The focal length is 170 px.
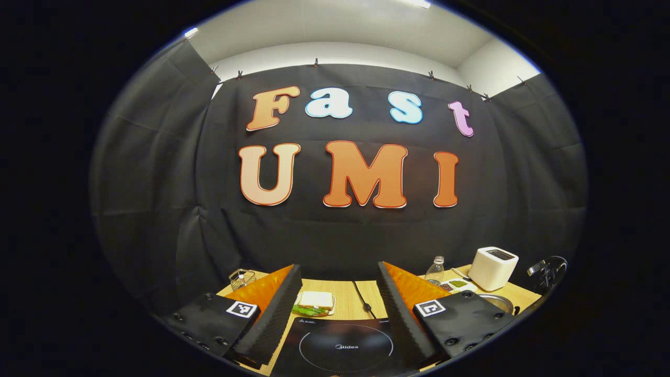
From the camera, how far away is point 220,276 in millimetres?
644

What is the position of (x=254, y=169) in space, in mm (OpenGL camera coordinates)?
(-375, 109, -717)

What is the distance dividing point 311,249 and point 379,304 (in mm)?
413

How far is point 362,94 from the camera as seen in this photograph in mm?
749

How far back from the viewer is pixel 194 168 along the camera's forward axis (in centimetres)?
64.0

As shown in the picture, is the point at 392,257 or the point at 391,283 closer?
the point at 391,283

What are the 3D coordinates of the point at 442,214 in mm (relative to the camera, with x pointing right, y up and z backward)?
(516, -134, -677)

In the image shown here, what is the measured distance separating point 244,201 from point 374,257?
0.69 metres

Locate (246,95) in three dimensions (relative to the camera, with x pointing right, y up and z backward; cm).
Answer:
(-54.2, 66.6, -76.8)

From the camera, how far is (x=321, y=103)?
2.459 feet

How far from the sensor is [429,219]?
2.238 feet

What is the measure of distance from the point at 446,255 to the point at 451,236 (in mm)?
117

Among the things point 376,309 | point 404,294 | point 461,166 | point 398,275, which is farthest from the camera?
point 461,166

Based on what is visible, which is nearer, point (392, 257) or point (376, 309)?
point (376, 309)

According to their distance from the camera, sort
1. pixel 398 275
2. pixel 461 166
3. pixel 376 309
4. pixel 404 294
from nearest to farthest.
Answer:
pixel 404 294 < pixel 398 275 < pixel 376 309 < pixel 461 166

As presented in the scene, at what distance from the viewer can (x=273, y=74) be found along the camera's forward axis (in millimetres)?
784

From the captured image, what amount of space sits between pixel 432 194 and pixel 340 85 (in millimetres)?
808

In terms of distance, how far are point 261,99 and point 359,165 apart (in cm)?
70.2

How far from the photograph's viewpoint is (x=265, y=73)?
785 millimetres

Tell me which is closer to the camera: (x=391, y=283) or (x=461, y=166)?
(x=391, y=283)

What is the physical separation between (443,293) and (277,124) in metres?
0.88

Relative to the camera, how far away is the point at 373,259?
70.5 centimetres

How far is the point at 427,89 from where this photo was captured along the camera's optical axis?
2.418 ft
